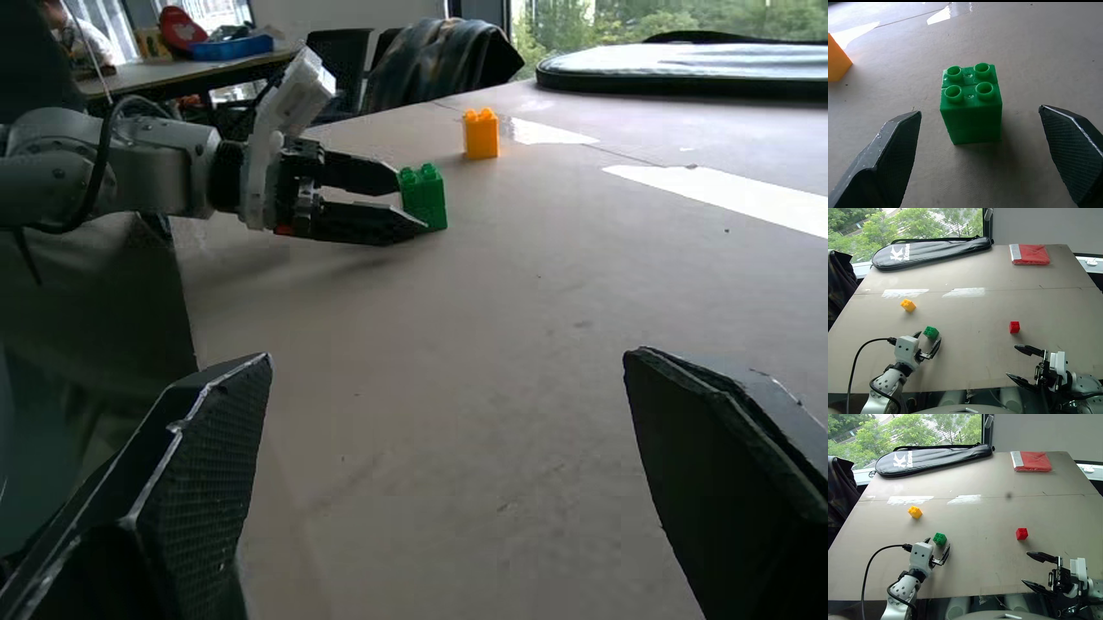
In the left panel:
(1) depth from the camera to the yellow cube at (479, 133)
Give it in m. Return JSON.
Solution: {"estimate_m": 0.499}
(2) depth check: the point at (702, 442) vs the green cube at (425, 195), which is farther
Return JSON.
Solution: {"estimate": "green cube at (425, 195)"}
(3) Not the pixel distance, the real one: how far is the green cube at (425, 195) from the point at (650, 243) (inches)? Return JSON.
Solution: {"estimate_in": 6.0}
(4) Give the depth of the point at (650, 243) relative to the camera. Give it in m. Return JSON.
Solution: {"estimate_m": 0.320}
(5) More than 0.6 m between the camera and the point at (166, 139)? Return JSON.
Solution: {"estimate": false}
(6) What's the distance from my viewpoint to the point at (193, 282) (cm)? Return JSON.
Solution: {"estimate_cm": 34.7}
